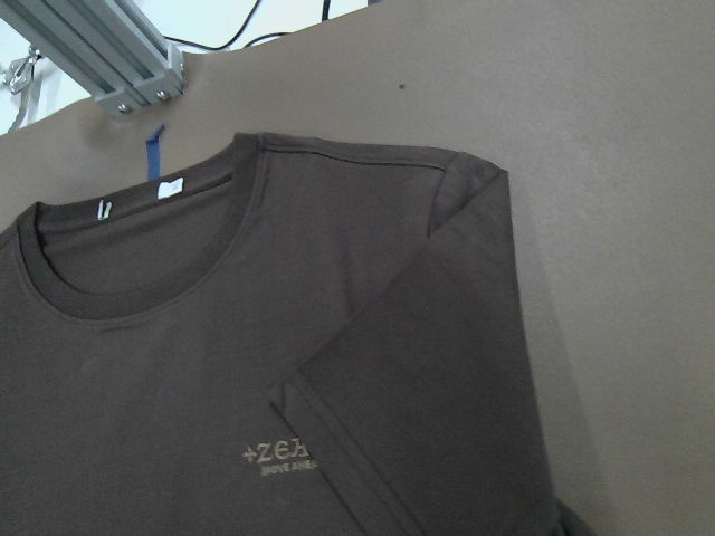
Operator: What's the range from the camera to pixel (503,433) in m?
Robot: It's about 0.249 meters away.
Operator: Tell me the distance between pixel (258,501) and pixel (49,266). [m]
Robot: That's roughly 0.230 meters.
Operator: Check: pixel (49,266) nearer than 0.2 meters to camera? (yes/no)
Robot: No
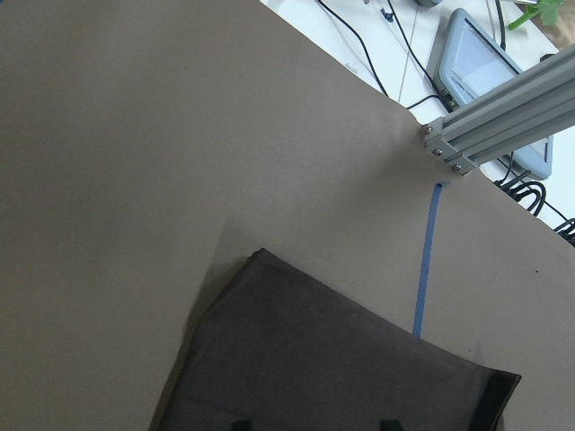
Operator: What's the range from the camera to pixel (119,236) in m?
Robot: It's about 0.264 meters away.
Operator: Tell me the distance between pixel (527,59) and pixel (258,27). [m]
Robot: That's roughly 0.816 meters.
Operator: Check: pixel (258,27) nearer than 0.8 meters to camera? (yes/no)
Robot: Yes
